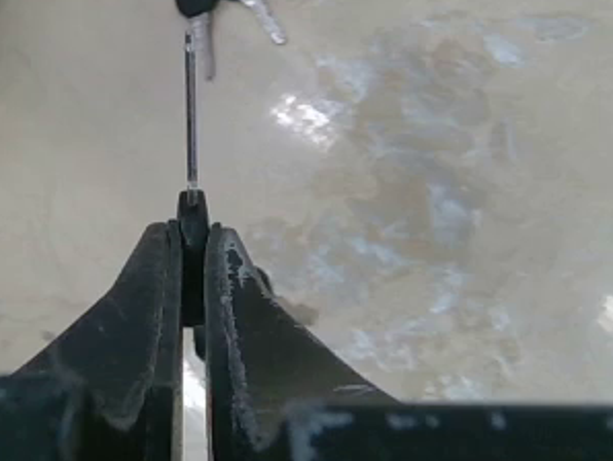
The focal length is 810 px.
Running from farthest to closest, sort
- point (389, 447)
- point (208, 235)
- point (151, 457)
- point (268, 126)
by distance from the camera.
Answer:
point (268, 126) > point (208, 235) > point (151, 457) > point (389, 447)

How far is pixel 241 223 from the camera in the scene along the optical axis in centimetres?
37.3

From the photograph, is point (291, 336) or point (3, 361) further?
point (3, 361)

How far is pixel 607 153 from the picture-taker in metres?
0.33

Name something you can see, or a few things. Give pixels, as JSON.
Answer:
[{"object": "key", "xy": [190, 110]}]

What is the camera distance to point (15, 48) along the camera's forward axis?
44.7 centimetres

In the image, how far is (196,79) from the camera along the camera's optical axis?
0.40 meters

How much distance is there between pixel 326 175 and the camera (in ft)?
1.20

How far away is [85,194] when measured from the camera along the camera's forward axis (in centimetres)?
40.6

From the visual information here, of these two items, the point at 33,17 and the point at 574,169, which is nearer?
the point at 574,169

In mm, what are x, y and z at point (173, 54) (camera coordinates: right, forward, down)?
(-68, 408, -91)

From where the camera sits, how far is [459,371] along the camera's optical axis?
12.92 inches

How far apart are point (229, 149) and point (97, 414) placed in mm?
348

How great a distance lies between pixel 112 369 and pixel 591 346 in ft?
0.87

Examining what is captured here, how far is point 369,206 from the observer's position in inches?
13.99

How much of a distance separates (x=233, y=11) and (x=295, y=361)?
1.120 feet

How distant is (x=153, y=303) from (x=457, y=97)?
27.2 centimetres

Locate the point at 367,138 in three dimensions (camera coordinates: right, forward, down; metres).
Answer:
(0.026, 0.363, -0.041)
